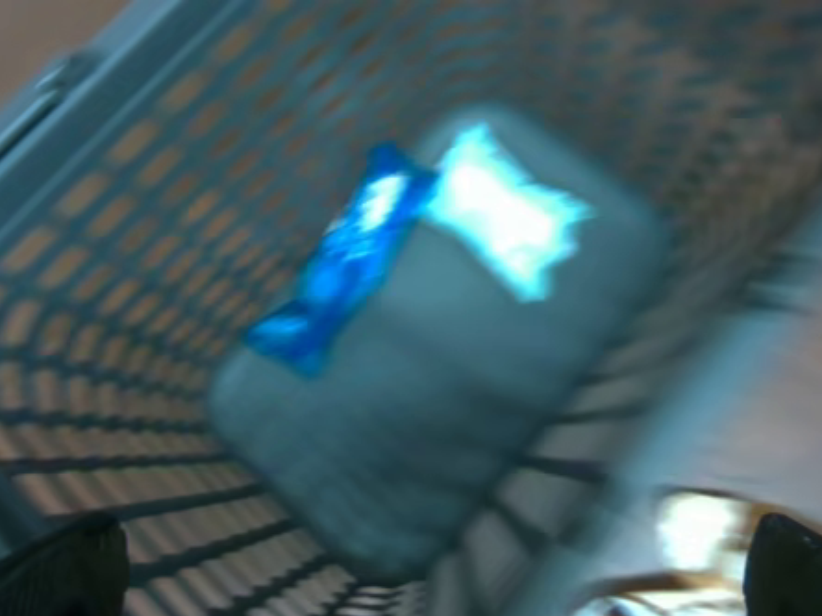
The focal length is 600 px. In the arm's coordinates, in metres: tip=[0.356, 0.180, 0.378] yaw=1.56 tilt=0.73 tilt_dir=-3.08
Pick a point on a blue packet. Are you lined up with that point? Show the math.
Blue packet: at (291, 335)
Spot straight below the gripper: (457, 511)
Gap right in the picture ≈ -0.121 m
Gap up in the picture ≈ 0.124 m
Picture right, in the arm's axes = (cos(yaw), sin(yaw)) = (cos(1.56), sin(1.56)) = (0.011, 1.000)
Picture up, in the arm's axes = (-sin(yaw), cos(yaw)) = (-1.000, 0.011)
Move = gap right × picture right + gap up × picture up = -0.121 × (0.011, 1.000) + 0.124 × (-1.000, 0.011) = (-0.125, -0.120) m
New position = tip + move = (0.356, 0.180) + (-0.125, -0.120) = (0.231, 0.060) m
Distance to move = √((-0.125)² + (-0.120)²) = 0.173 m
Lined up (within 0.02 m)? 0.173 ≥ 0.02, so no
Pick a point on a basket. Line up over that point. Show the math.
Basket: at (62, 283)
Spot straight below the gripper: (457, 511)
Gap right in the picture ≈ -0.201 m
Gap up in the picture ≈ 0.113 m
Picture right, in the arm's axes = (cos(yaw), sin(yaw)) = (cos(1.56), sin(1.56)) = (0.011, 1.000)
Picture up, in the arm's axes = (-sin(yaw), cos(yaw)) = (-1.000, 0.011)
Move = gap right × picture right + gap up × picture up = -0.201 × (0.011, 1.000) + 0.113 × (-1.000, 0.011) = (-0.115, -0.200) m
New position = tip + move = (0.356, 0.180) + (-0.115, -0.200) = (0.241, -0.020) m
Distance to move = √((-0.115)² + (-0.200)²) = 0.231 m
Lined up to begin with (within 0.02 m)? 0.231 ≥ 0.02, so no
